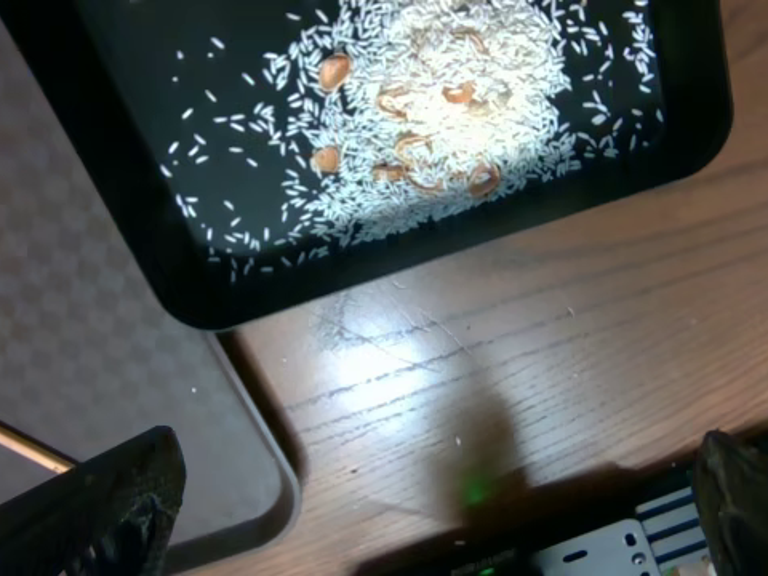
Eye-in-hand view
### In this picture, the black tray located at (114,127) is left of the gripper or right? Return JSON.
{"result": "left"}

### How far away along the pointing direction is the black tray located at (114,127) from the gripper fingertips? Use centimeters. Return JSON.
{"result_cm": 17.8}

